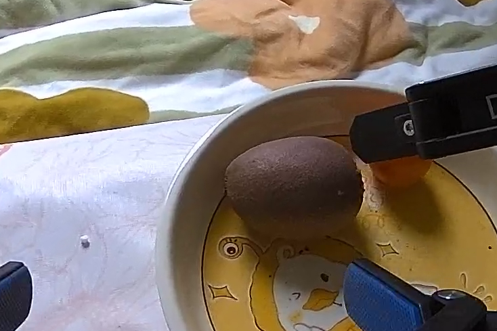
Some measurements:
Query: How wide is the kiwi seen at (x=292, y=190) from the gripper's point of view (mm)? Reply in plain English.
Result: The kiwi seen at (x=292, y=190) measures 64mm across.
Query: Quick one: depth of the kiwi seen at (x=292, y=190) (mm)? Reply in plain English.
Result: The estimated depth of the kiwi seen at (x=292, y=190) from the camera is 221mm.
